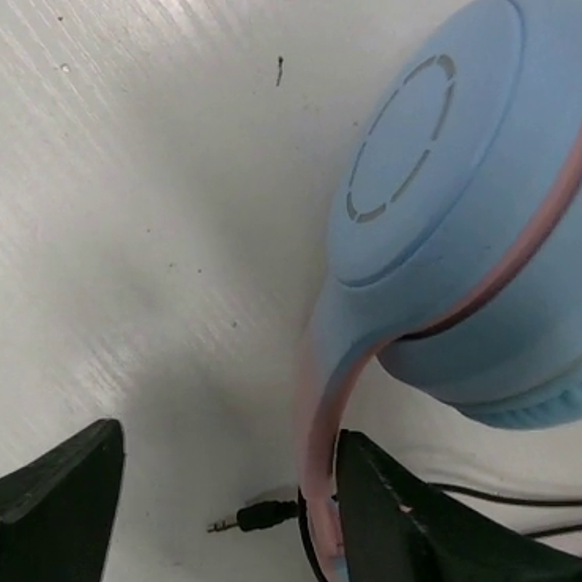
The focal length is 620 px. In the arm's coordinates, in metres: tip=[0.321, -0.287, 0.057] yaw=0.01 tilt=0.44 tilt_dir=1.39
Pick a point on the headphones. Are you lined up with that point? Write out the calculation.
Headphones: pixel (543, 216)
Going straight down, the gripper lands at: (219, 366)
Offset right in the image ≈ 0.046 m
Offset up in the image ≈ 0.062 m
Image right, in the arm's axes = (cos(yaw), sin(yaw)) = (cos(0.01), sin(0.01)) = (1.000, 0.010)
Image up, in the arm's axes = (-sin(yaw), cos(yaw)) = (-0.010, 1.000)
Move = offset right * image right + offset up * image up = 0.046 * (1.000, 0.010) + 0.062 * (-0.010, 1.000) = (0.045, 0.062) m
Target = tip + move = (0.321, -0.287) + (0.045, 0.062) = (0.366, -0.225) m
Length of the move = sqrt(0.045^2 + 0.062^2) = 0.077 m
Lined up (within 0.02 m)? 0.077 >= 0.02, so no
